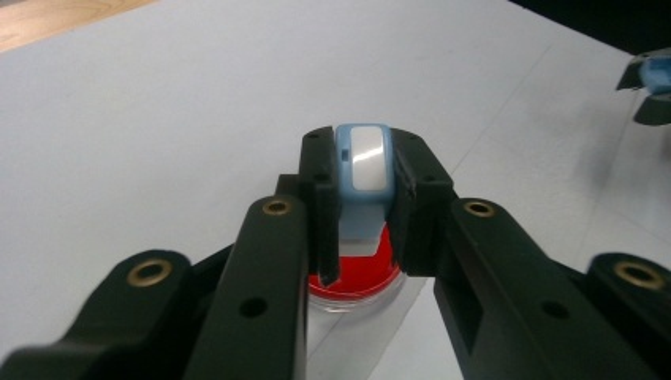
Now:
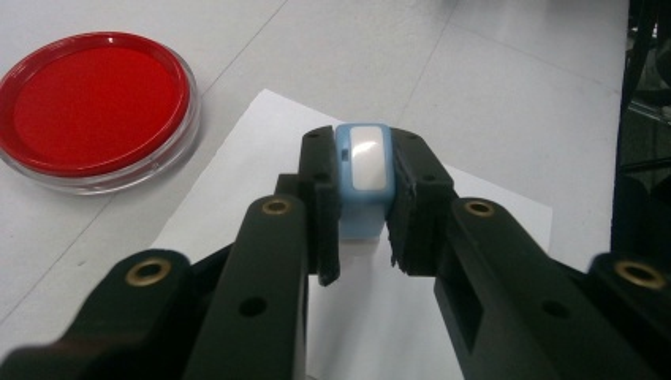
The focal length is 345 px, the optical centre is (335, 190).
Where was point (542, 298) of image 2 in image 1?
on the gripper
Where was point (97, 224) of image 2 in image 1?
[332, 338]
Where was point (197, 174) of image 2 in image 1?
[406, 308]
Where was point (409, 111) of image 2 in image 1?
hidden
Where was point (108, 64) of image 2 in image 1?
hidden
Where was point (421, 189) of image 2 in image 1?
on the gripper
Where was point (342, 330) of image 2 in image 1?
out of view
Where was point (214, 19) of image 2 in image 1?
hidden
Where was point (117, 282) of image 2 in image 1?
on the gripper
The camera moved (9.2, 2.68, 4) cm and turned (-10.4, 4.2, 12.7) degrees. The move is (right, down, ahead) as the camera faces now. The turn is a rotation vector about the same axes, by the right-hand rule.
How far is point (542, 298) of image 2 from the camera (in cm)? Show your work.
In image 1: it moves with the camera, so can't triangulate
Estimated depth ≈ 5.5 cm
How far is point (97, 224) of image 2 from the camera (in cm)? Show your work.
In image 1: (332, 338)
Lens distortion: small
Without the rotation = (332, 338) rotated by (10.4, -4.2, -12.7) degrees = (332, 269)
Disparity in x = 332 - 97 = 235 px
Pixels from centre = 332 - 335 = -3 px
Depth = (focal length × move right - pixels from centre × move ahead) / disparity = (345 × 9.2 - (-3) × 4) / 235 = (3174 - (-12)) / 235 = 3186 / 235 = 13.6 cm
